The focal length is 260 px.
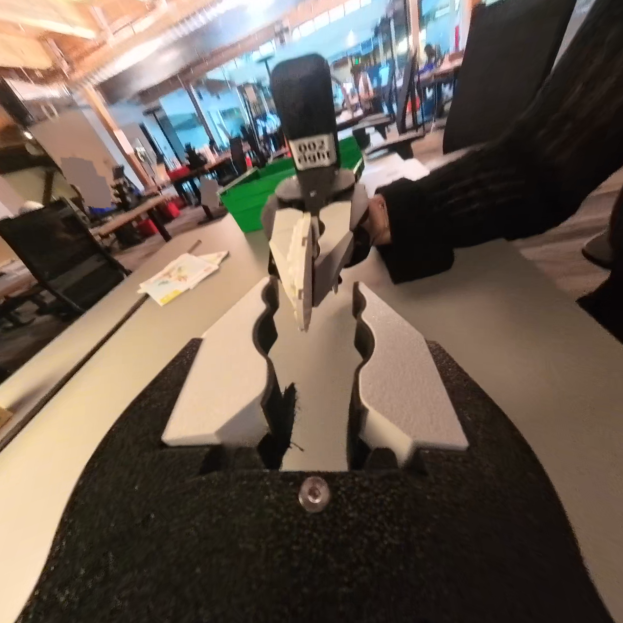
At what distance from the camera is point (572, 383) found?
0.166 metres

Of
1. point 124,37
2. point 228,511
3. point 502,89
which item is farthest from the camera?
point 124,37

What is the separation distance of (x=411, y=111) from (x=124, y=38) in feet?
17.079

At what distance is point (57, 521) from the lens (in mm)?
207

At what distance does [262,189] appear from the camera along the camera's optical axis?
55.0cm

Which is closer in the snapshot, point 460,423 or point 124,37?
point 460,423

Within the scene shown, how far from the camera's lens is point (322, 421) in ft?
0.660

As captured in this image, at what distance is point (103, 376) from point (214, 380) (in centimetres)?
37.4

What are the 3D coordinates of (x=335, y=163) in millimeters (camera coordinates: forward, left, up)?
(248, -22, 139)

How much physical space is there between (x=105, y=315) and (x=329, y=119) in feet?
1.787

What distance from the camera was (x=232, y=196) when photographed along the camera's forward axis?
0.579 meters

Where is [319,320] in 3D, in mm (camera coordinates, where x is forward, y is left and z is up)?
(295, -9, -10)

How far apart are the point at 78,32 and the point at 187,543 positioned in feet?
24.195

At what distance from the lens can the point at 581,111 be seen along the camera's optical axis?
0.803 ft

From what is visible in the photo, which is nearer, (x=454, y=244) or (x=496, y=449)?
(x=496, y=449)

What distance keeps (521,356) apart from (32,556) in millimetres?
381

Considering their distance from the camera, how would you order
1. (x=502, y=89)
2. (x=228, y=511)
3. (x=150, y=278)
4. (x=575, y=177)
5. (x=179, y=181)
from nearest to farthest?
(x=228, y=511) < (x=575, y=177) < (x=150, y=278) < (x=502, y=89) < (x=179, y=181)

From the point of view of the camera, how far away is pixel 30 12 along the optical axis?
3667 mm

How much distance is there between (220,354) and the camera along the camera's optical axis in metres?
0.086

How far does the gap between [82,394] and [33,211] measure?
194.4 cm

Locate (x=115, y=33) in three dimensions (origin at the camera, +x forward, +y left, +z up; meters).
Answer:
(4.633, 3.464, 4.905)

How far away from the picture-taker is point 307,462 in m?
0.182

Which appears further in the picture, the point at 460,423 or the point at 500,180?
the point at 500,180
